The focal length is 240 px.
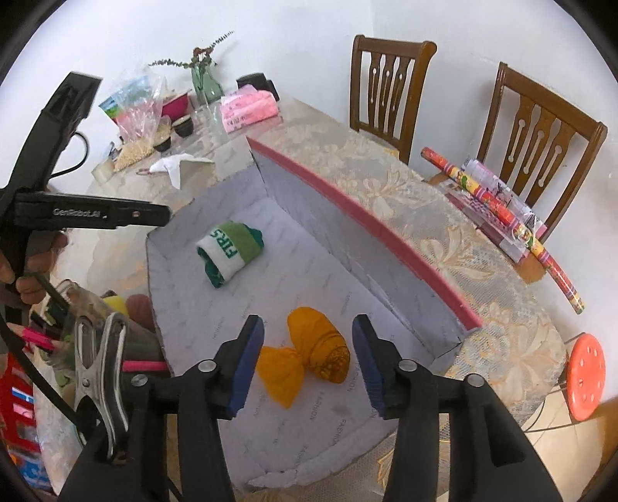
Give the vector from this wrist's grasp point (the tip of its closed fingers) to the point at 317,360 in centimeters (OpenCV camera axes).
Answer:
(0.4, 3.2, 2.1)

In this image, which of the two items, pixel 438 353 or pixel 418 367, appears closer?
pixel 418 367

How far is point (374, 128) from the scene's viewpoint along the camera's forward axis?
0.903 m

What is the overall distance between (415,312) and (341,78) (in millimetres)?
1369

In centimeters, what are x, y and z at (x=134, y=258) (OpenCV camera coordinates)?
(-26.2, -0.1, 28.7)

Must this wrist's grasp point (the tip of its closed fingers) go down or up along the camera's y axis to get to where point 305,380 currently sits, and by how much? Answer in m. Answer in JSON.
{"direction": "down", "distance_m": 0.055}

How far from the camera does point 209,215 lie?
27.2 centimetres

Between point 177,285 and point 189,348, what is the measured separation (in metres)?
0.082

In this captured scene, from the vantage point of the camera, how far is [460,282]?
19.6cm

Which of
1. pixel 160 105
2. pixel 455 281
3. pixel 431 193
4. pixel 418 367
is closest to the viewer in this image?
pixel 418 367

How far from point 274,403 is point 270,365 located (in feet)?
0.123

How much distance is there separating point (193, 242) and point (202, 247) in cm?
8.6

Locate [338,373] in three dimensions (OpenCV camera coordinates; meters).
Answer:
(0.019, 0.077, 0.147)

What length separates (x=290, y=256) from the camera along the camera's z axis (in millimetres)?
238

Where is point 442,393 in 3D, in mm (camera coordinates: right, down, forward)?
(45, 46, 62)

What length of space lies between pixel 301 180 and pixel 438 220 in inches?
6.57

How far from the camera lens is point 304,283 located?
0.711 ft

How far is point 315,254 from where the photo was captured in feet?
0.769

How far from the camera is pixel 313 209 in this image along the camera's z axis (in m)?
0.212

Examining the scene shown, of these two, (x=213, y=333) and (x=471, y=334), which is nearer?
(x=471, y=334)

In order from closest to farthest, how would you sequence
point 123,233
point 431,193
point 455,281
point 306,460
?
1. point 306,460
2. point 455,281
3. point 431,193
4. point 123,233

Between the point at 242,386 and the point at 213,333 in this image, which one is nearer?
the point at 242,386

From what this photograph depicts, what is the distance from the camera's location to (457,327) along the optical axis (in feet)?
0.341

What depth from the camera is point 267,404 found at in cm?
15.7

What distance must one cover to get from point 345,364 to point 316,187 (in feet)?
0.420

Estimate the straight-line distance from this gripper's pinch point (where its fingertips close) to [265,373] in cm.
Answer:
5.7

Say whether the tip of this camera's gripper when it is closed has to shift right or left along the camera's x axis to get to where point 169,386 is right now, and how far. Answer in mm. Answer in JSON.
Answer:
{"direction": "left", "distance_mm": 49}
